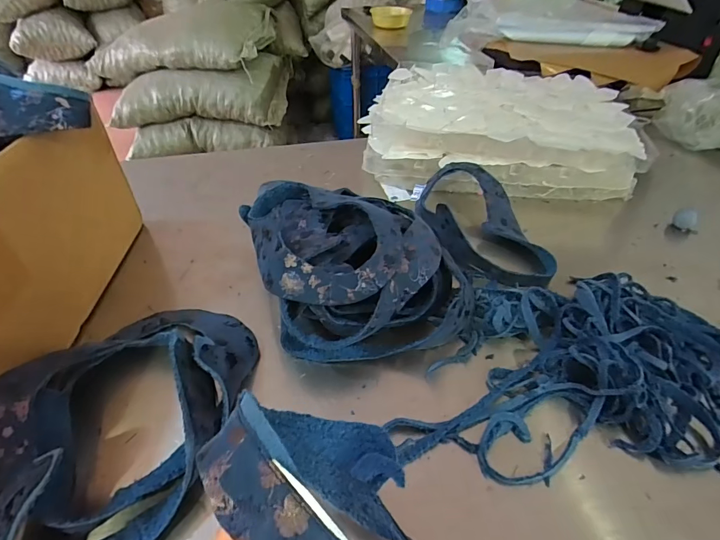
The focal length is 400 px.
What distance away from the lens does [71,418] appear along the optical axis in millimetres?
389

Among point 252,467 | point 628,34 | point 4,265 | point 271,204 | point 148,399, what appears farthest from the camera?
point 628,34

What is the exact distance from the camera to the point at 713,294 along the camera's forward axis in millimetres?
550

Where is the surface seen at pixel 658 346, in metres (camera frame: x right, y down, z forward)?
(0.329, 0.085, 0.440)

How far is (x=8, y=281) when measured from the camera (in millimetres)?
370

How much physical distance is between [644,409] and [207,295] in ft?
1.63

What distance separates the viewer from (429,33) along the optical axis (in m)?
2.14

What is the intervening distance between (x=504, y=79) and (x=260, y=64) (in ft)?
5.86

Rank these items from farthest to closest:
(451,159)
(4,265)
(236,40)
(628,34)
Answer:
1. (236,40)
2. (628,34)
3. (451,159)
4. (4,265)

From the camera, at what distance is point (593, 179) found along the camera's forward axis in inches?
26.83

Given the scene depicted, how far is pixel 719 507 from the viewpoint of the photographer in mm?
380

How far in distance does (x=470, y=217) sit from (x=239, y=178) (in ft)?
1.44

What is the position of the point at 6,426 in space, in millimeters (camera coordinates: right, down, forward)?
(-283, 126, 328)

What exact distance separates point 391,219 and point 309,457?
271 millimetres

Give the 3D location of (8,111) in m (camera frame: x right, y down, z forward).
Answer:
(-0.341, -0.154, 0.398)

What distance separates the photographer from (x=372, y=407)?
397mm

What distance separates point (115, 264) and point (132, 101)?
2.20 meters

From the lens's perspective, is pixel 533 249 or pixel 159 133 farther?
pixel 159 133

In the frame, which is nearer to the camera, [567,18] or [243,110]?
[567,18]

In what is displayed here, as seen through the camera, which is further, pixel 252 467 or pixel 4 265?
pixel 4 265

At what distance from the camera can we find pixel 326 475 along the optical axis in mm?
302

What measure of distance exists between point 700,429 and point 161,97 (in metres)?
2.60

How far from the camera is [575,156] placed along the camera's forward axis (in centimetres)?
65.0
